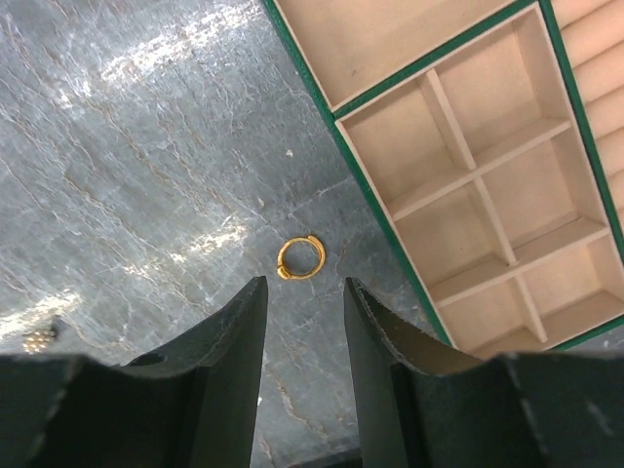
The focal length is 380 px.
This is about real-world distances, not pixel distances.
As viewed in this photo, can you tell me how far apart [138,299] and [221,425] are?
0.139 metres

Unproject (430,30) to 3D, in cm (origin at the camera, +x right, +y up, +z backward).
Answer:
(4.8, 8.2, -15.2)

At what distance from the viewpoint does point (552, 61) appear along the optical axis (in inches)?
5.59

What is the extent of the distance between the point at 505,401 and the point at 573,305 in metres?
0.189

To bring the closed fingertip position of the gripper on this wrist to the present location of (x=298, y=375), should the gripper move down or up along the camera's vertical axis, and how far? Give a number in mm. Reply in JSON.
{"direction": "down", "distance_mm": 56}

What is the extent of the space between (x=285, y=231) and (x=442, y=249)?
0.246ft

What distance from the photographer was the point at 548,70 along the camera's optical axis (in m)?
0.146

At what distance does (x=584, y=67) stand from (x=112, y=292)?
0.747ft

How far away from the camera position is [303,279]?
0.621 feet

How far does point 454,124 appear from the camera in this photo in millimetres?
149

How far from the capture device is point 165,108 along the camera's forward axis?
163 millimetres

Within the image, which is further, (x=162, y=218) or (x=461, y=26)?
(x=162, y=218)

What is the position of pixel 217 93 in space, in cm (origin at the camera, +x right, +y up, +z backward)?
(-3.9, 6.0, -16.2)

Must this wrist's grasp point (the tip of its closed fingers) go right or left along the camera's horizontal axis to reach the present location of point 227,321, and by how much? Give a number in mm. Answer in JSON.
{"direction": "left", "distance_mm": 20}

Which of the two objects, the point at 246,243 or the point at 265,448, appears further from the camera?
the point at 265,448

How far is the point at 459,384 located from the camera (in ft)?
0.139

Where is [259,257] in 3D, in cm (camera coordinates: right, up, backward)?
(-2.4, -1.1, -18.5)

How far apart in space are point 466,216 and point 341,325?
8.1cm

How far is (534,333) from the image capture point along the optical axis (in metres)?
0.185

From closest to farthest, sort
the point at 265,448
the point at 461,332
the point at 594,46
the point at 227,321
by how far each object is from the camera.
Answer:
the point at 227,321
the point at 594,46
the point at 461,332
the point at 265,448

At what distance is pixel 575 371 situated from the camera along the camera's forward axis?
3.3 cm

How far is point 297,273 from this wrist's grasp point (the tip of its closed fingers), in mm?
39

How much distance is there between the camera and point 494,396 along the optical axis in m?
0.036

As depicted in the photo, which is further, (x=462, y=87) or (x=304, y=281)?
(x=304, y=281)

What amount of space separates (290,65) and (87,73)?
0.279 ft

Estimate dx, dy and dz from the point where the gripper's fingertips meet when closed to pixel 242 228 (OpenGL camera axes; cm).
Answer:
(-3.0, 2.4, -3.1)

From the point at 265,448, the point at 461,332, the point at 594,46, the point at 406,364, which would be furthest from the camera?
the point at 265,448
